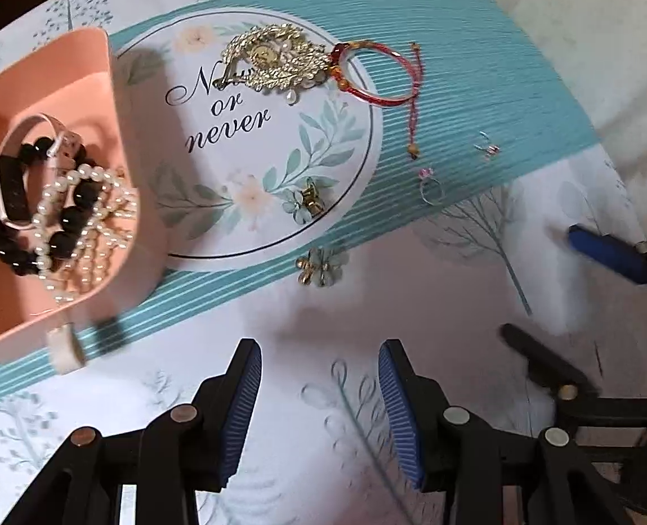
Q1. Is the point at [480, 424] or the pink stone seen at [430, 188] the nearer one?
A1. point at [480, 424]

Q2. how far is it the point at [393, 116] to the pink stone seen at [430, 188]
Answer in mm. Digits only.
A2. 55

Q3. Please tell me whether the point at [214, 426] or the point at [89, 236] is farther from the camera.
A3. point at [89, 236]

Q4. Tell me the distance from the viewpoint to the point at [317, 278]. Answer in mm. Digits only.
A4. 179

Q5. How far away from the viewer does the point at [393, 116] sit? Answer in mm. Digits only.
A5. 210

